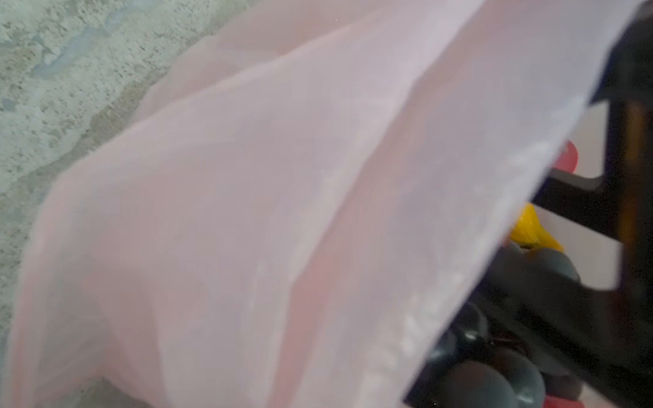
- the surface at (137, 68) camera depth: 145 millimetres
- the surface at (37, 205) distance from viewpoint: 118 millimetres
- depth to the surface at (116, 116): 137 millimetres
